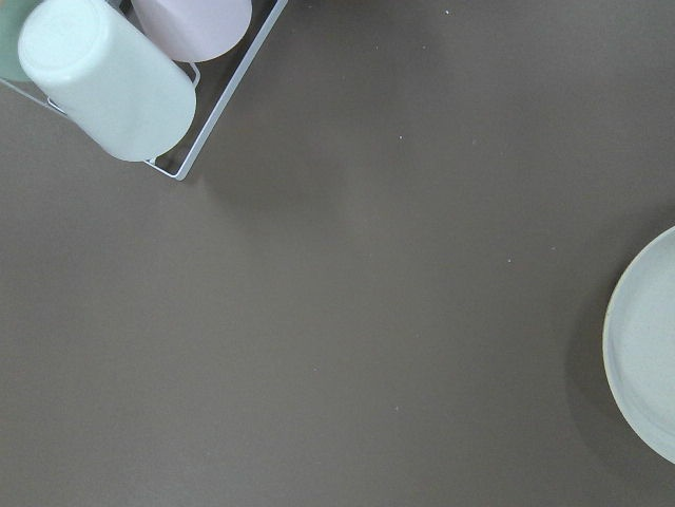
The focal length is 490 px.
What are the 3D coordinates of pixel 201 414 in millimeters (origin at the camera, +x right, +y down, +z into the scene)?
(-112, 131, 405)

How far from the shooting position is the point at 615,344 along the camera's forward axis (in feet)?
1.26

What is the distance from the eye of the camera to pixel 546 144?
0.40 meters

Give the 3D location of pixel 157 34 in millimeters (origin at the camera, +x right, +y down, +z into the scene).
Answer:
(-114, -141, 311)

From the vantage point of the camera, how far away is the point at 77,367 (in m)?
0.41

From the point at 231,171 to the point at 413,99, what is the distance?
162 millimetres

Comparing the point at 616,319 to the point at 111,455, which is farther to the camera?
the point at 111,455

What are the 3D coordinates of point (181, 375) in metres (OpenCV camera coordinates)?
(-0.129, 0.099, 0.407)

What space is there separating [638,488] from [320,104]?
400 mm

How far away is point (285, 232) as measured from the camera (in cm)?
40.6

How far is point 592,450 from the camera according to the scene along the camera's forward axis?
38.8cm

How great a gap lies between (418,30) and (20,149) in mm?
352

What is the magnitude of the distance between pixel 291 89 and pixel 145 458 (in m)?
0.33

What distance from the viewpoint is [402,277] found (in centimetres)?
40.0

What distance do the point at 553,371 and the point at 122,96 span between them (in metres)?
0.36

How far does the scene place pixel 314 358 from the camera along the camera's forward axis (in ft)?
1.32

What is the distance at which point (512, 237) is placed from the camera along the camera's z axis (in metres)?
0.40

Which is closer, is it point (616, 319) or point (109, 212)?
point (616, 319)

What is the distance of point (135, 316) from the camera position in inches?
16.17

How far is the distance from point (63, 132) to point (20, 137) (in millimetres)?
39
